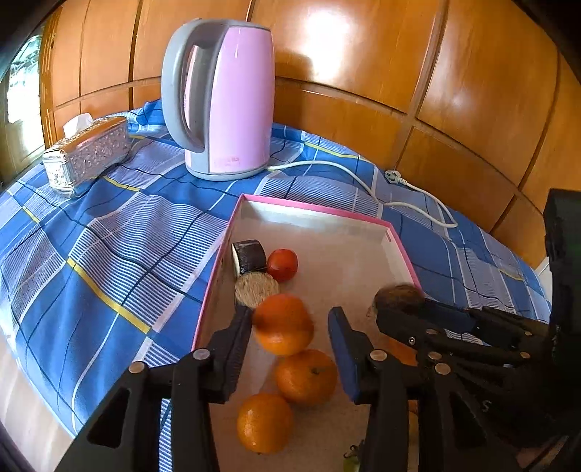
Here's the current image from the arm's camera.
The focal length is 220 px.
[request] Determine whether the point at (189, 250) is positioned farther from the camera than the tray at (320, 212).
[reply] No
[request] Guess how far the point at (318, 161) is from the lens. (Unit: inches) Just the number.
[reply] 15.7
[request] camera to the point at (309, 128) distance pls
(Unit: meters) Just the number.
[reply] 0.436
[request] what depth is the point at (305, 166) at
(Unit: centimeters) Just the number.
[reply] 37.8
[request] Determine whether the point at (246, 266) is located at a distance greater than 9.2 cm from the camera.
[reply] Yes
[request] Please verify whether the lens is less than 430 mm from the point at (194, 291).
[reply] Yes
